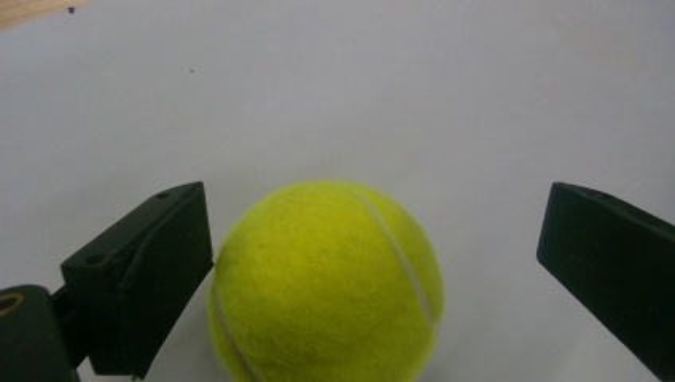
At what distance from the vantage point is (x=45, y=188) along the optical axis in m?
0.125

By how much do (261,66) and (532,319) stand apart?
173 millimetres

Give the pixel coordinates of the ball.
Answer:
(325, 280)

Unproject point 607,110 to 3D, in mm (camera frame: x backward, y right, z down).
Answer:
(-217, 171, -51)

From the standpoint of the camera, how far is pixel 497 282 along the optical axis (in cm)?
15.9

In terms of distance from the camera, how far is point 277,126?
156 mm

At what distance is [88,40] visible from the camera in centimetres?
14.7

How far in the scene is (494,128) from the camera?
0.619ft

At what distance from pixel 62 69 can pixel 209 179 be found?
75 millimetres

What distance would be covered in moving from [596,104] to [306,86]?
0.607 ft

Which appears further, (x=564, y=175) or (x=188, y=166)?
(x=564, y=175)

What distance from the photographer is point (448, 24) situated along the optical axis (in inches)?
8.09

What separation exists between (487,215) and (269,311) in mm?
125

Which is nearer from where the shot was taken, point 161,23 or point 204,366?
point 204,366

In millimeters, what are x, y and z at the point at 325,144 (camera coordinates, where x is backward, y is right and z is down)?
(-159, -6, -22)

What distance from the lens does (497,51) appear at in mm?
209

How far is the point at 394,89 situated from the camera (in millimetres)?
180
